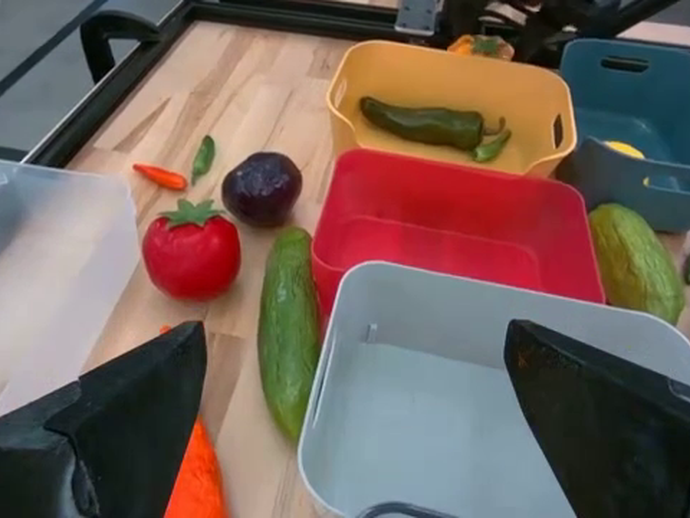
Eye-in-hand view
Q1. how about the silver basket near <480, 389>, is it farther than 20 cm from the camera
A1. yep

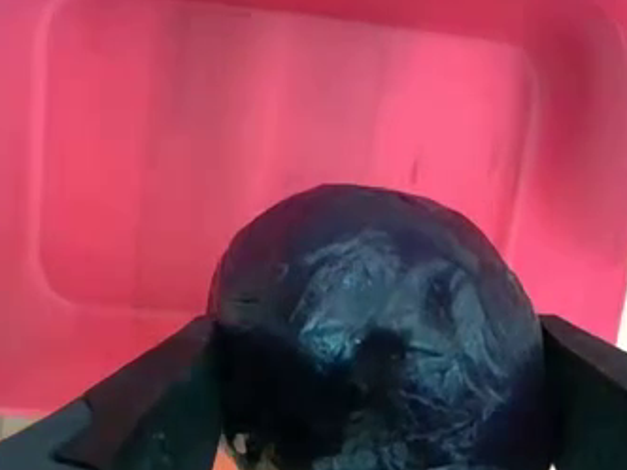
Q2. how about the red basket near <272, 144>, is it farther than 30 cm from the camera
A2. nope

